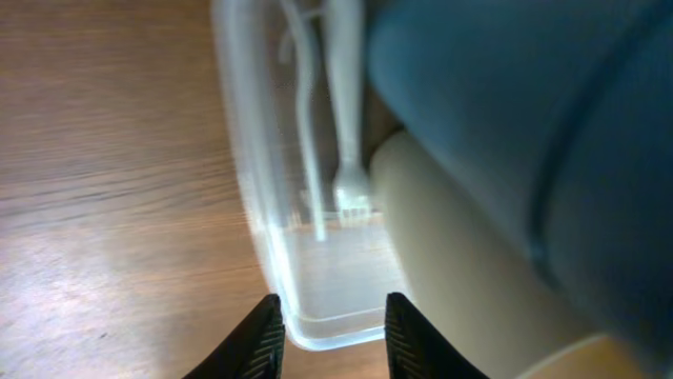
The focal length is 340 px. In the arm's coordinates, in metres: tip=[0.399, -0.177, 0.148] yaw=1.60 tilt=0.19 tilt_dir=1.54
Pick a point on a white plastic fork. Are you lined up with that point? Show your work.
White plastic fork: pixel (353, 180)
Going straight down, the gripper lands at: (293, 138)
Error right in the picture ≈ 0.042 m
Error up in the picture ≈ -0.033 m
Picture right, in the arm's axes = (cos(yaw), sin(yaw)) = (cos(1.60), sin(1.60)) = (-0.029, 1.000)
Picture up, in the arm's axes = (-sin(yaw), cos(yaw)) = (-1.000, -0.029)
Move = error right · picture right + error up · picture up = 0.042 · (-0.029, 1.000) + (-0.033) · (-1.000, -0.029) = (0.032, 0.043) m
Goal = tip + move = (0.399, -0.177) + (0.032, 0.043) = (0.431, -0.134) m
Distance to move = √(0.032² + 0.043²) = 0.054 m
Lined up (within 0.02 m)? 0.054 ≥ 0.02, so no
